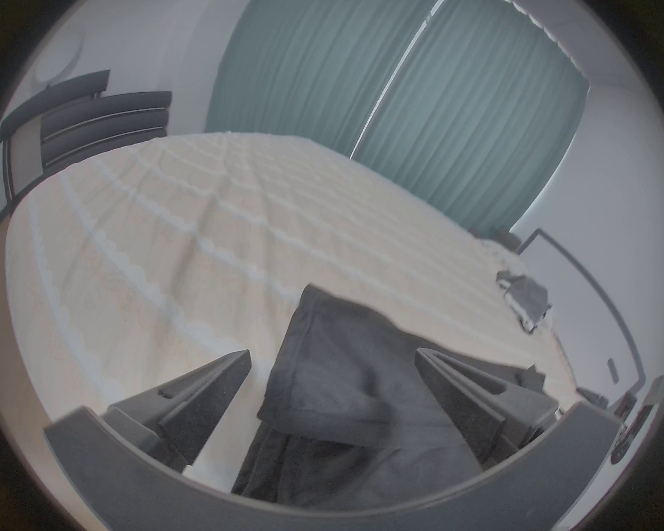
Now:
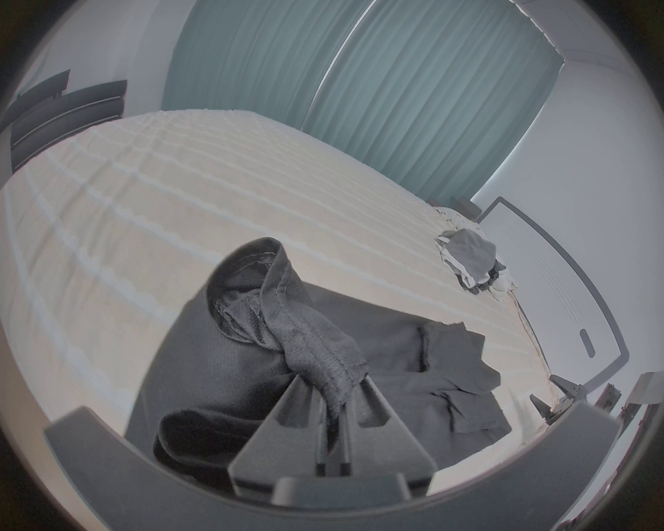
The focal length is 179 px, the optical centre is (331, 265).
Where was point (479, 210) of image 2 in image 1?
[519, 241]
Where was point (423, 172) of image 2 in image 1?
[466, 202]
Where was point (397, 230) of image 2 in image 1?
[477, 280]
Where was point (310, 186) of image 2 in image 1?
[415, 241]
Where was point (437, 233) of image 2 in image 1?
[493, 273]
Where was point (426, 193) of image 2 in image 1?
[468, 223]
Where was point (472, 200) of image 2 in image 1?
[511, 230]
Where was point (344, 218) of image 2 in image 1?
[451, 278]
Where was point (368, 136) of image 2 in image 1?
[416, 166]
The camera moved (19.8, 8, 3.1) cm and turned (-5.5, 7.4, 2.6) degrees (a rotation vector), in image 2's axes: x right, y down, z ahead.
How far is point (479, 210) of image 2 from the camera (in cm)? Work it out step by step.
Same point in image 1: (519, 241)
Lens distortion: too large to triangulate
Estimated depth: about 128.2 cm
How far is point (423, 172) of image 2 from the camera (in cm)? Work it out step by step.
Same point in image 1: (466, 202)
Lens distortion: too large to triangulate
Estimated depth: about 137.9 cm
